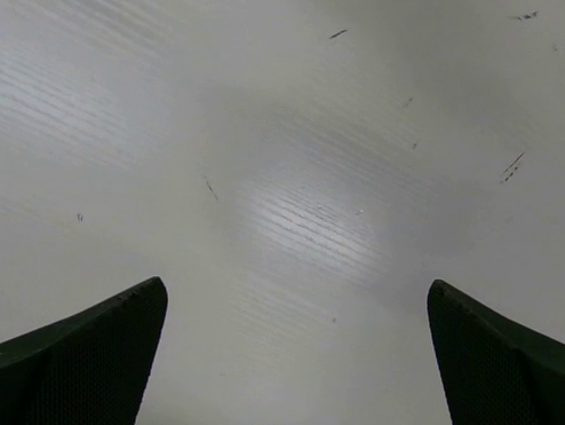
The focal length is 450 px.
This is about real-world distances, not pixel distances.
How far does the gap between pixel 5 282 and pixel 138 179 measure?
0.107 metres

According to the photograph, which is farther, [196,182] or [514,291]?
[514,291]

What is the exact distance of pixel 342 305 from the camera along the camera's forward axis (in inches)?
10.94

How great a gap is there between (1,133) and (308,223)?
15.5 cm

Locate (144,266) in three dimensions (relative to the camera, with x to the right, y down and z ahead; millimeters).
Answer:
(-78, 31, 260)

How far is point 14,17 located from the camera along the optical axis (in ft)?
0.643

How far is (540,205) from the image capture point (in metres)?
0.244

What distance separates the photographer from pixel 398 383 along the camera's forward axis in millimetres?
316

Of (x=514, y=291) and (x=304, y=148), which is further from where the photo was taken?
(x=514, y=291)

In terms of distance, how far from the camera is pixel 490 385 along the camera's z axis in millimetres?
92

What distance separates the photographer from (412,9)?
19.5 cm

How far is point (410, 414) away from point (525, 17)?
0.280 m

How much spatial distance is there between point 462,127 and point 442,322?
12.8 centimetres

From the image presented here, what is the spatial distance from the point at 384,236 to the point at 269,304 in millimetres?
82

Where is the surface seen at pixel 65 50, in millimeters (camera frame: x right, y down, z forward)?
(-94, -70, 203)

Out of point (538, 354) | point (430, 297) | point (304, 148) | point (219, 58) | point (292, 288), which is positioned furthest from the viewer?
point (292, 288)

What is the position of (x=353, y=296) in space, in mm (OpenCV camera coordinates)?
(44, 52, 275)

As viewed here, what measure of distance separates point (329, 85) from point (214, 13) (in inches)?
2.32

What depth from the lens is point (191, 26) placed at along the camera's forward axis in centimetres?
19.8

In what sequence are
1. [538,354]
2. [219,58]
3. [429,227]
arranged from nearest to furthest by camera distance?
1. [538,354]
2. [219,58]
3. [429,227]

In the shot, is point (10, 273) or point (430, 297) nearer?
point (430, 297)

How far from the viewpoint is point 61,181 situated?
0.765ft

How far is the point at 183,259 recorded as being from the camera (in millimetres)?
259
